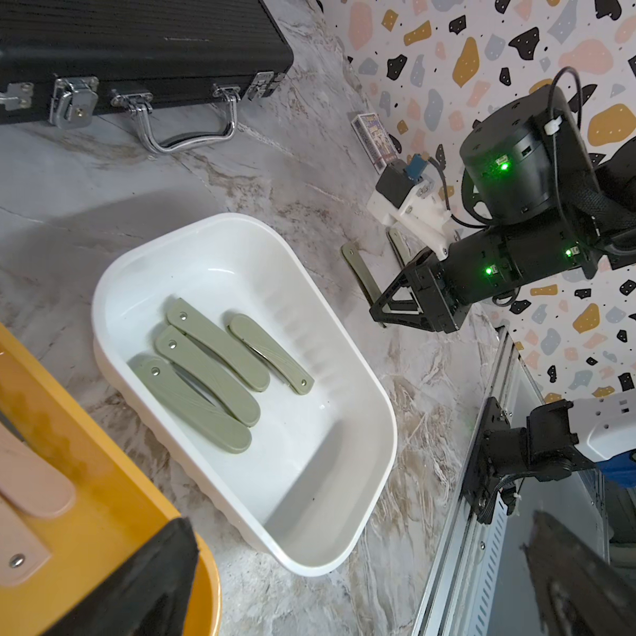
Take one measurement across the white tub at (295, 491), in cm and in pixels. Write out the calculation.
True span ≈ 24.3 cm
Edges: (141, 246), (369, 515)
Span in pixels = √((369 − 141)² + (515 − 246)²) = 353 px
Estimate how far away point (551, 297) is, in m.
0.724
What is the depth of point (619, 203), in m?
0.251
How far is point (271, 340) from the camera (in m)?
0.326
